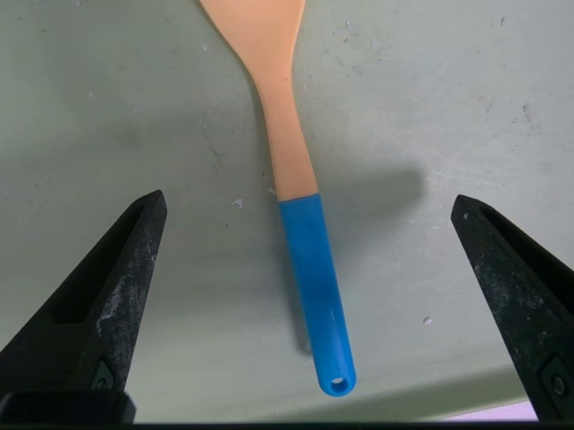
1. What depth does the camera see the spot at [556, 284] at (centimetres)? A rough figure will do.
The spot at [556, 284] sits 9 cm from the camera.
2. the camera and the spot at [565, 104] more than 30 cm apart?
No.
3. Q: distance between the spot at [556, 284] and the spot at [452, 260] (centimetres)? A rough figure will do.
distance from the spot at [556, 284] to the spot at [452, 260] is roughly 7 cm
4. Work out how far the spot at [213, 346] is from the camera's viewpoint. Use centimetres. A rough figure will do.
The spot at [213, 346] has a depth from the camera of 16 cm.
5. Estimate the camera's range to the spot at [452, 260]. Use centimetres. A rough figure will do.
The spot at [452, 260] has a depth from the camera of 15 cm.
